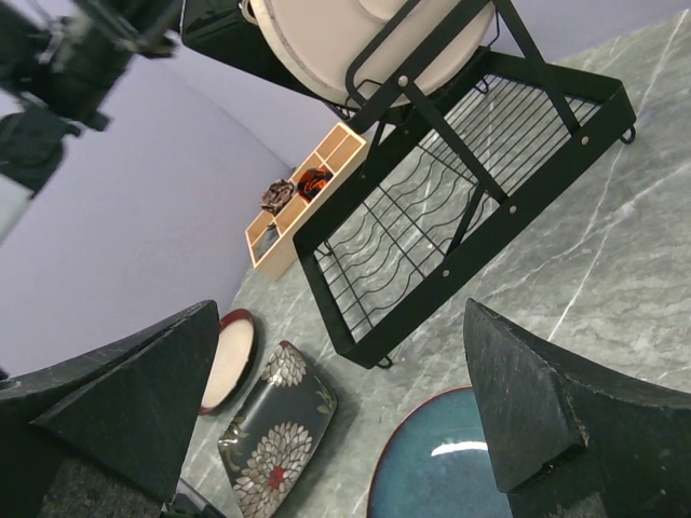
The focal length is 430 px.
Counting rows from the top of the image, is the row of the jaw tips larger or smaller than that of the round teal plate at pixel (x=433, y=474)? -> The row number is smaller for the jaw tips.
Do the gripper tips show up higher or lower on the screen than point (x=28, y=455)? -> In the image, the gripper tips appear higher than point (x=28, y=455).
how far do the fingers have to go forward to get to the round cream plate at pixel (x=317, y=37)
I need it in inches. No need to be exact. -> Something like 10 in.
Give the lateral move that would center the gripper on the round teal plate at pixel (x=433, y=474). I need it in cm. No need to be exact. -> Roughly 8 cm right for the round teal plate at pixel (x=433, y=474).
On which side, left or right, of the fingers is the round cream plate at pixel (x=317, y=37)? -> For the round cream plate at pixel (x=317, y=37), it's left.
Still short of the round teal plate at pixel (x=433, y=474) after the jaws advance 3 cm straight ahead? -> nope
